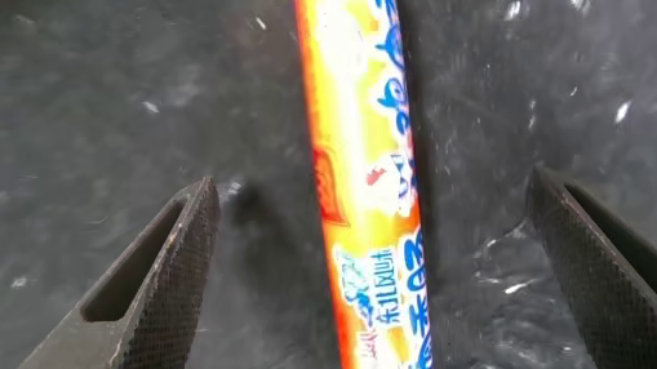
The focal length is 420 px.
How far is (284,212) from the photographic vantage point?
0.135 m

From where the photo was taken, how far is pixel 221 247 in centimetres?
13.6

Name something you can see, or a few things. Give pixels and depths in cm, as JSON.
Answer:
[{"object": "sausage stick", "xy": [367, 227], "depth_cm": 11.1}]

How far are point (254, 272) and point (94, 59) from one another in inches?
3.28

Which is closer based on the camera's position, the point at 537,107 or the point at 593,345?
the point at 593,345

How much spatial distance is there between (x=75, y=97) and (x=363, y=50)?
0.092 meters

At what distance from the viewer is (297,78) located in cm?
13.2

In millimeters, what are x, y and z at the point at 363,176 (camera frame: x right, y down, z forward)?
(9, -2, 110)

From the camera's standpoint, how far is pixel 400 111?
0.370 feet

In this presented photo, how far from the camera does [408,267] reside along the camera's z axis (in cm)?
11.4

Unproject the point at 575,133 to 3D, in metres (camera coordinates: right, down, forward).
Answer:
(0.080, -0.016, 0.132)

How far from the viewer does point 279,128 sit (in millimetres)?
133

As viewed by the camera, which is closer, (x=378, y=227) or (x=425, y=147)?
(x=378, y=227)

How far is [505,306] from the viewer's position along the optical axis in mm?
138

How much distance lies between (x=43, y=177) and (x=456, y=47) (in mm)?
138

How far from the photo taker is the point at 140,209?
5.34 inches

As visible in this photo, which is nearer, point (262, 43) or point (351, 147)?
point (351, 147)

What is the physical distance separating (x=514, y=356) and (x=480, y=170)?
0.217 ft
